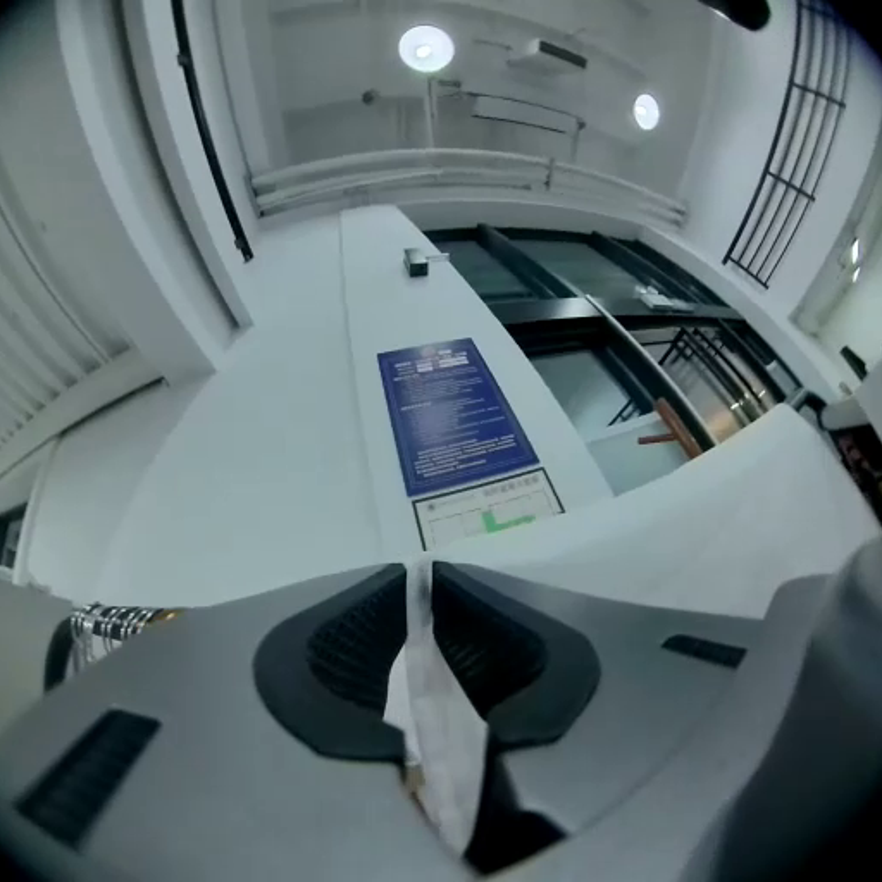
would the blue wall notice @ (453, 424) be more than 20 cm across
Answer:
Yes
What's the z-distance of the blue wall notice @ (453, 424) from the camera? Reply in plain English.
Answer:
The blue wall notice @ (453, 424) has a depth from the camera of 61.3 cm.
